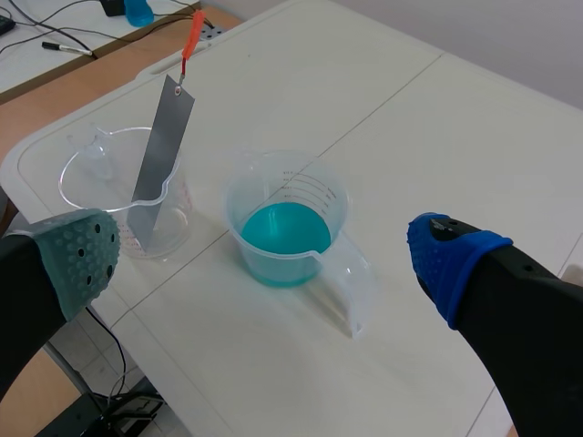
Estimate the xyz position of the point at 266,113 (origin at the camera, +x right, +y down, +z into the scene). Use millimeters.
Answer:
(-38, -129, 445)

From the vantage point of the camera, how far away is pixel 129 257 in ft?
1.101

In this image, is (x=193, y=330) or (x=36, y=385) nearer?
(x=193, y=330)

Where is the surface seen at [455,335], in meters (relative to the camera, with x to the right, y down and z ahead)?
(0.135, 0.102, 0.302)

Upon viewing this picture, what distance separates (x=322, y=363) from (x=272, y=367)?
0.131 feet

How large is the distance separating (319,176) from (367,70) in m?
0.272

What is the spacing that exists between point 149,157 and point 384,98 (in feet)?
1.002

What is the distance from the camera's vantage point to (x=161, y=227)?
335mm

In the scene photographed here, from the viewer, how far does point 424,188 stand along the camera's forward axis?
1.265 ft

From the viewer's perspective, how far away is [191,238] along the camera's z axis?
34.7 cm

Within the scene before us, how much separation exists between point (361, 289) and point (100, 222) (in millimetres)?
245

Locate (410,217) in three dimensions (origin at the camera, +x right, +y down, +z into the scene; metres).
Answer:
(0.117, 0.001, 0.366)

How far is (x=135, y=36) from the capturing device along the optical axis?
91.4 centimetres

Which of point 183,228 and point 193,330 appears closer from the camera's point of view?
point 193,330

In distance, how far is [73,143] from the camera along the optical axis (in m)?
0.407

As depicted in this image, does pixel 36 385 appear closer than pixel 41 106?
Yes

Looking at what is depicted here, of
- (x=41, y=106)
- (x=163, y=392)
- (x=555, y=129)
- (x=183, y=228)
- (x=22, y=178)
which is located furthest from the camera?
(x=41, y=106)

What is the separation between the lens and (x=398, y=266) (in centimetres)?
33.6

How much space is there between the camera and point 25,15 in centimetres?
94.5

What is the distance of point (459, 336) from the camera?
302 mm

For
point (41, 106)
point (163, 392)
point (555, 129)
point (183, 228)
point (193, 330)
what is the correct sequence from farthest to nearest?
point (41, 106), point (555, 129), point (183, 228), point (193, 330), point (163, 392)

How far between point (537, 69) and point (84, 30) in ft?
3.396

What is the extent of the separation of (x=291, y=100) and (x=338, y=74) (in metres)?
0.084
